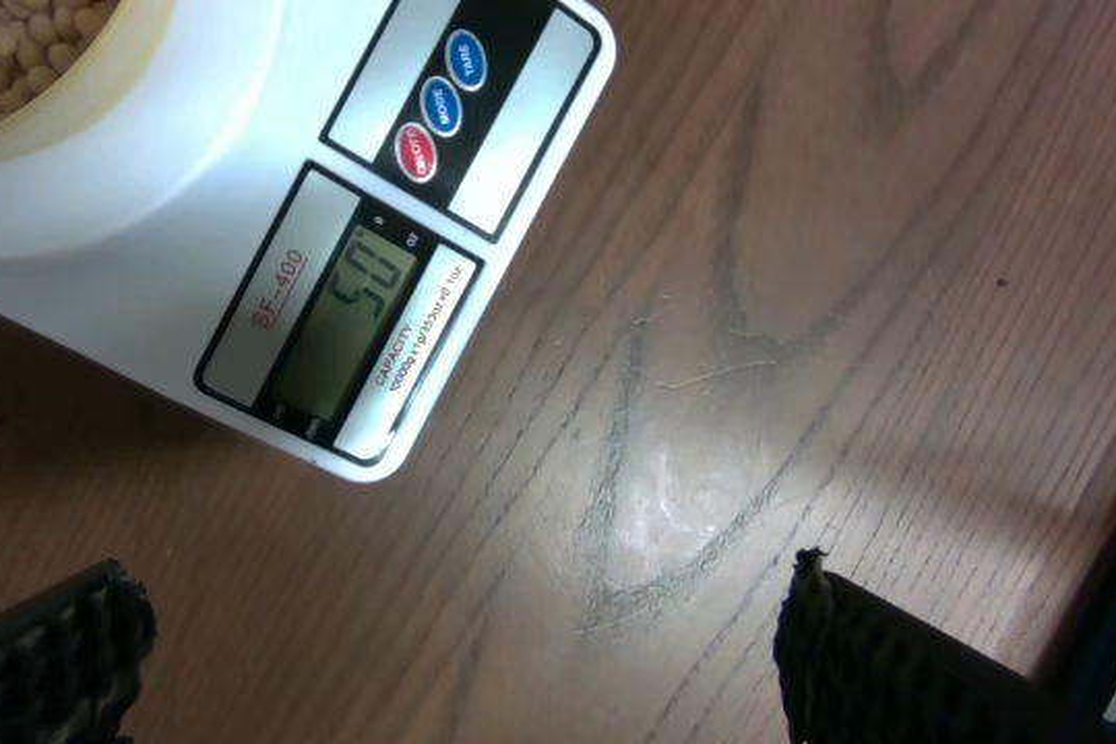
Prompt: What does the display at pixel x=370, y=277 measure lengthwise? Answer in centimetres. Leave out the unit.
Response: 5

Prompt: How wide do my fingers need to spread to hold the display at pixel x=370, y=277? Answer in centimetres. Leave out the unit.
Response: 2

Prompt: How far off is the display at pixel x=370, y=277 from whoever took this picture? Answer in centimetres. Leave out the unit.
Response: 18

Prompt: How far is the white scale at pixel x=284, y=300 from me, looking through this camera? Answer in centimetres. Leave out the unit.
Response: 18

